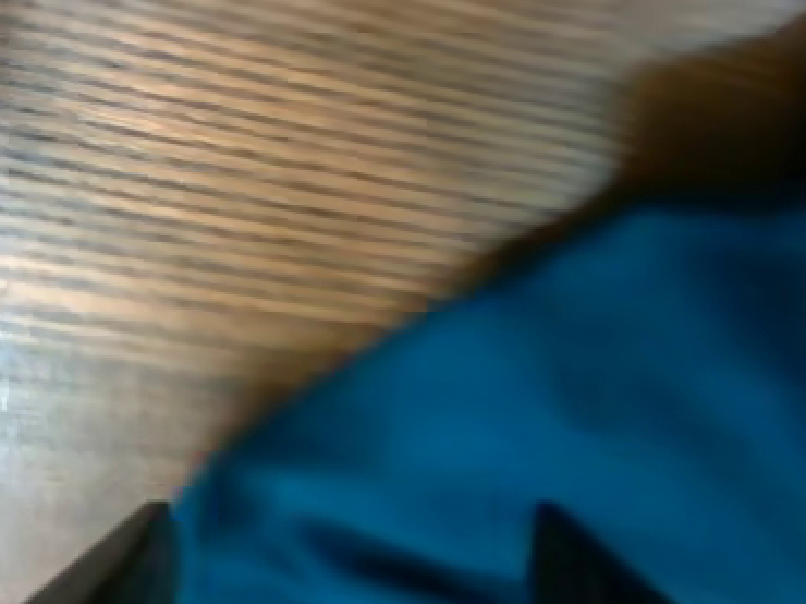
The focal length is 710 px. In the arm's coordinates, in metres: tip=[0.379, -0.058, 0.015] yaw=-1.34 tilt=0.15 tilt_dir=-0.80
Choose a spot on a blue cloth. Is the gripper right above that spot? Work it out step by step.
Blue cloth: pixel (752, 380)
Where the gripper would land: (333, 432)
Gap right in the picture ≈ 0.074 m
Gap up in the picture ≈ 0.006 m
Picture right, in the arm's axes = (cos(yaw), sin(yaw)) = (cos(-1.34), sin(-1.34)) = (0.229, -0.973)
Picture up, in the arm's axes = (-sin(yaw), cos(yaw)) = (0.973, 0.229)
Move = gap right × picture right + gap up × picture up = 0.074 × (0.229, -0.973) + 0.006 × (0.973, 0.229) = (0.023, -0.071) m
Target = tip + move = (0.379, -0.058) + (0.023, -0.071) = (0.402, -0.129) m
Distance to move = √(0.023² + (-0.071)²) = 0.075 m
Lined up (within 0.02 m)? 0.075 ≥ 0.02, so no
